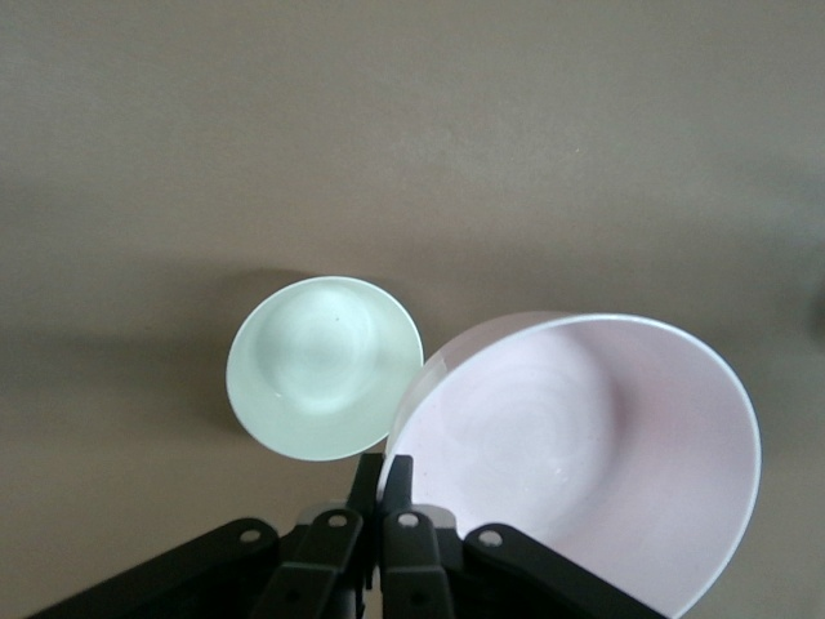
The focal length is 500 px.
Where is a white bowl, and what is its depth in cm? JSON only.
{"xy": [325, 357], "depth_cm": 32.8}
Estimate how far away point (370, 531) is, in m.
0.13
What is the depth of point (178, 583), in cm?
9.6
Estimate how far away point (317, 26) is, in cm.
28.9
